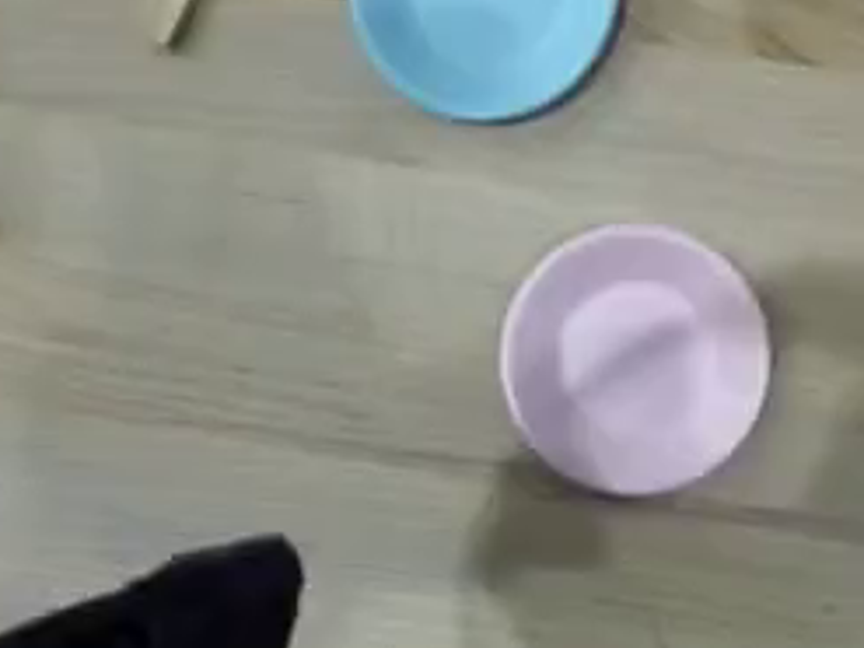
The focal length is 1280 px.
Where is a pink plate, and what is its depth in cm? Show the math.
Pixel: (638, 348)
Endpoints: (540, 264), (730, 455)
Span in pixels = sqrt((730 - 540)**2 + (455 - 264)**2) = 269 px
Physical span ~ 7.9 cm
Depth = focal length * physical span / span in pixels = 1280 * 7.9 / 269 = 37.6 cm
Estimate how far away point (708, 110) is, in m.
0.376
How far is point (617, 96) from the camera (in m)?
0.378
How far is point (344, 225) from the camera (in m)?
0.389
